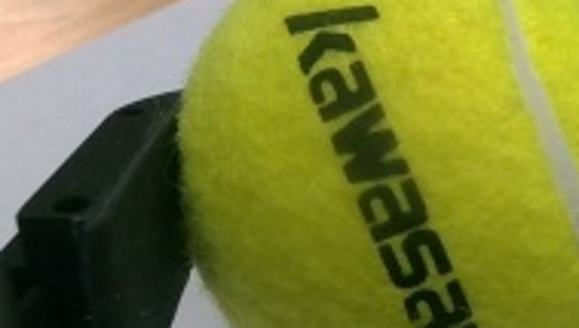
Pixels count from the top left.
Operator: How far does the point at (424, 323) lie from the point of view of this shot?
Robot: Approximately 8.0 centimeters.
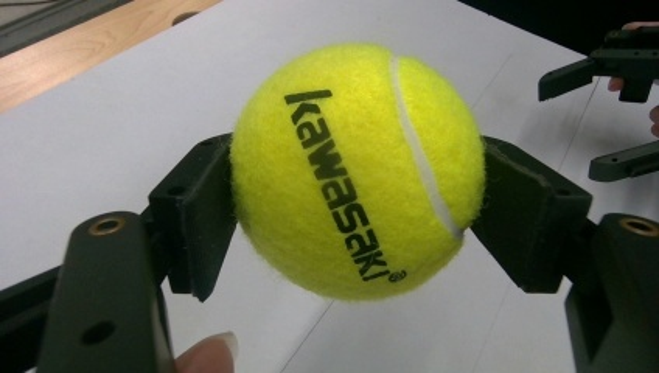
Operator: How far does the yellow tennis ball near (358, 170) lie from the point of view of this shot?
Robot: Approximately 7.6 centimeters.
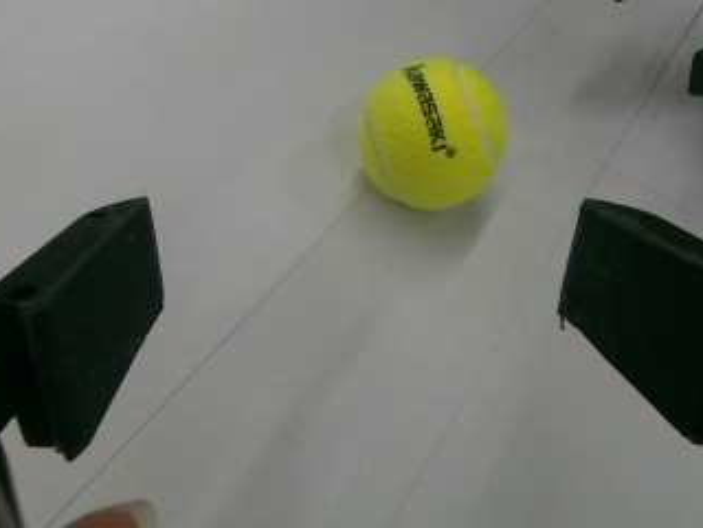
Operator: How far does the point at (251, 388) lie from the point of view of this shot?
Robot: Approximately 18.6 centimeters.
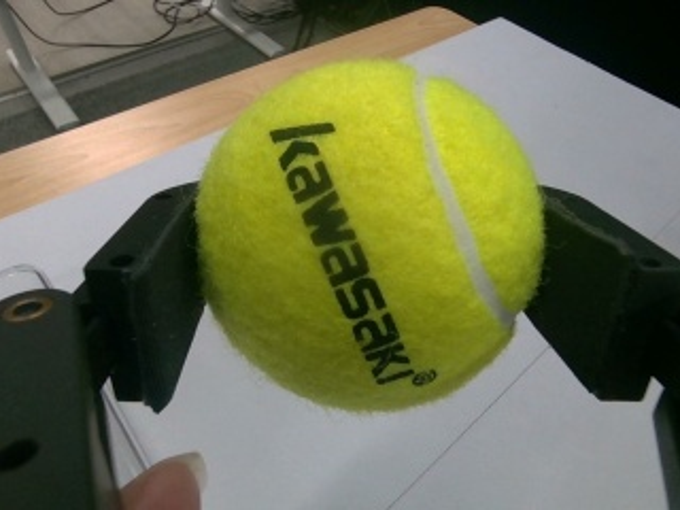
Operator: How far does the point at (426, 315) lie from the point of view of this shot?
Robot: Approximately 8.0 centimeters.
